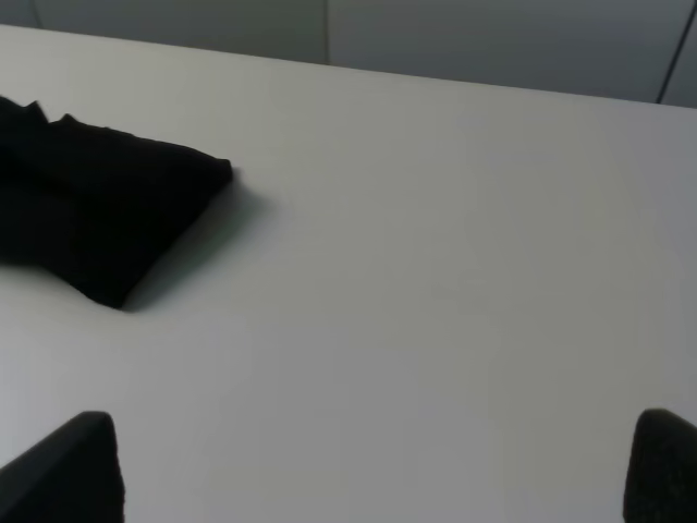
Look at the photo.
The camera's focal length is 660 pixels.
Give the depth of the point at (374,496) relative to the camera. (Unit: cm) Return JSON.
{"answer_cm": 38.1}
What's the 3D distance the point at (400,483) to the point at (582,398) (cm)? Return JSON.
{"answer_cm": 12.9}
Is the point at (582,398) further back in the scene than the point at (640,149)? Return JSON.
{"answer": false}
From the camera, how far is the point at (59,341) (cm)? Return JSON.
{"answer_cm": 45.7}
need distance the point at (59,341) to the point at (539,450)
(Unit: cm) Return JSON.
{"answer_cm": 32.2}
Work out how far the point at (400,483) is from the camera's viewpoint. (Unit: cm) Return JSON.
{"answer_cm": 38.5}
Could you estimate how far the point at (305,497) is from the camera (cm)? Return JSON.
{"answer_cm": 38.1}
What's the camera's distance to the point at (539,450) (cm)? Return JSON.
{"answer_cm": 39.8}
